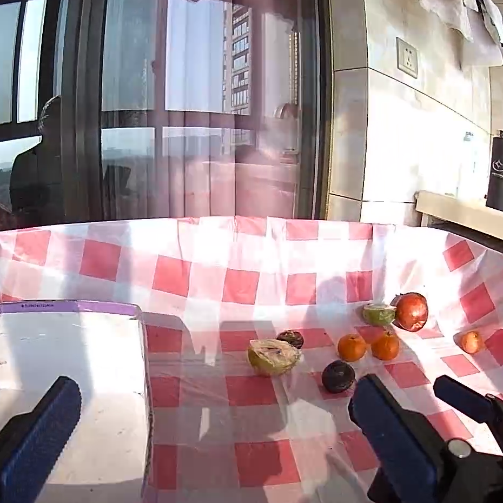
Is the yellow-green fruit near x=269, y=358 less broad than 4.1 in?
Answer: yes
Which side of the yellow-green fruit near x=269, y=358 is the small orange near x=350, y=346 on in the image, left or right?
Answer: right
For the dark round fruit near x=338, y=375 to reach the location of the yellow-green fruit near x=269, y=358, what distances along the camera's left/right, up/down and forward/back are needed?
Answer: left by 3 in, up by 1 in, forward by 1 in
